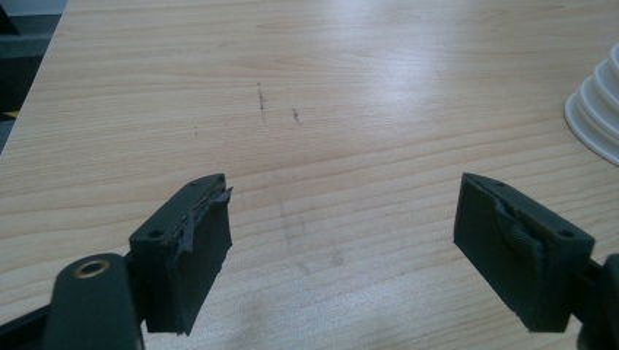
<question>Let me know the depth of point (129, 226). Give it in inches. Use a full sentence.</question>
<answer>The depth of point (129, 226) is 6.1 in.</answer>
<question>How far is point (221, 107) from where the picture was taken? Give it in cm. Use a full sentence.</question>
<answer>The distance between the lens and point (221, 107) is 21.1 cm.</answer>
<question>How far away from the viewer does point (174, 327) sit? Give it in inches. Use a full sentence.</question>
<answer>The range from the camera to point (174, 327) is 2.7 in.</answer>
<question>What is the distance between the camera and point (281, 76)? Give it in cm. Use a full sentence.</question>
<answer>In camera coordinates, point (281, 76) has a depth of 23.5 cm.</answer>
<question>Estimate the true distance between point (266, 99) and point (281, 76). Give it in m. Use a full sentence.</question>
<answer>The vector from point (266, 99) to point (281, 76) has a length of 0.029 m.</answer>
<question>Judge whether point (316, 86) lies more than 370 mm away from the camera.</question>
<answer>no</answer>
